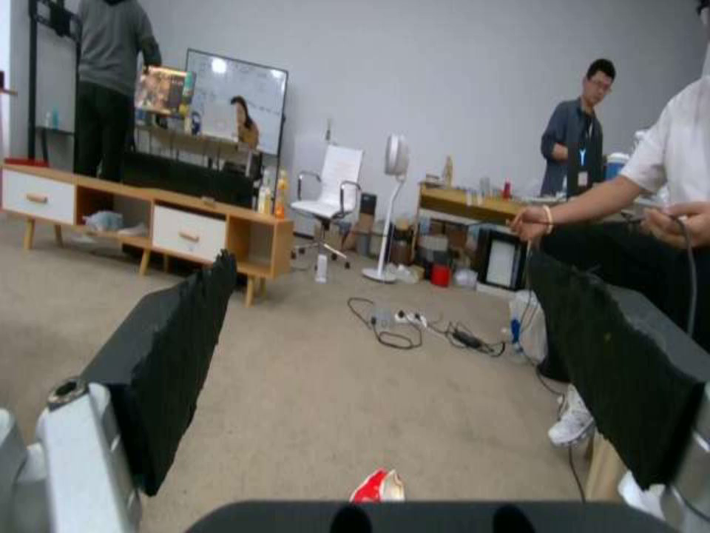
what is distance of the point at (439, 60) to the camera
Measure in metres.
4.61 m

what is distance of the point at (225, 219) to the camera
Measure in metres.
2.02 m

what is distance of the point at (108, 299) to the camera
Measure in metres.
1.71 m

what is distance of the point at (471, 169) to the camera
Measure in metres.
4.65 m

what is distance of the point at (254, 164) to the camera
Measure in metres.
3.70 m

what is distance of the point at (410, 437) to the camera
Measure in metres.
1.21 m

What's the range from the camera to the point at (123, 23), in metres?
2.66 m

